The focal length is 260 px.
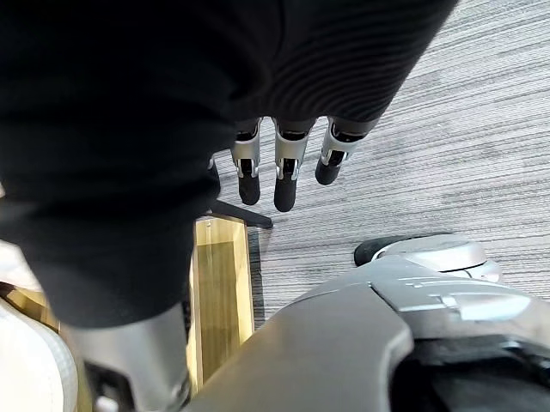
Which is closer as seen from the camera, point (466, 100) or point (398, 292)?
point (398, 292)

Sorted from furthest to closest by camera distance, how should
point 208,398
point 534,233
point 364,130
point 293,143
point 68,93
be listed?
point 534,233
point 293,143
point 364,130
point 208,398
point 68,93

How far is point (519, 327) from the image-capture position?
3.49 inches

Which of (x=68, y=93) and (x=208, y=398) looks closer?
(x=68, y=93)

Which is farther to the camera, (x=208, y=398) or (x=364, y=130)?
(x=364, y=130)

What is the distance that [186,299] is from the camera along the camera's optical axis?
67 mm

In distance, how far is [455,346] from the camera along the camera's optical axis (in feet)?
0.28

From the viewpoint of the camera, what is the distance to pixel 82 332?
0.173 feet

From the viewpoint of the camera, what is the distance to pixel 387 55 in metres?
0.06

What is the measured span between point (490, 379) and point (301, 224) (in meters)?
0.49

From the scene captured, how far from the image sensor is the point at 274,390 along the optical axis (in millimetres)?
72

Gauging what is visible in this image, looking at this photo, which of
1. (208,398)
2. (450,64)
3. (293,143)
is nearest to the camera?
(208,398)

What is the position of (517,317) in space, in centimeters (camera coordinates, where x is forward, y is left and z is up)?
(9.5, -9.3, -3.7)

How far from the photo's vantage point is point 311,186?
0.56 metres

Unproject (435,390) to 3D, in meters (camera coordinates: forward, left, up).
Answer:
(0.075, -0.049, -0.051)

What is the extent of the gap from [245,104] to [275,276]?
536 mm

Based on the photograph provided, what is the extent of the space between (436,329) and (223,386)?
2.99 inches

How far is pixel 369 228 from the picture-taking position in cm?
51.0

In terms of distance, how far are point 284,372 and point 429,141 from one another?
53.8cm

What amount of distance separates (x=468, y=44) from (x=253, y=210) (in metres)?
0.53

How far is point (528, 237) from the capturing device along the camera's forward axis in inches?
16.33

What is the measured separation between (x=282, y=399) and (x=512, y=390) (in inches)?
2.53

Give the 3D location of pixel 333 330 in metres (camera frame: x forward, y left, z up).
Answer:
(0.096, -0.024, -0.042)
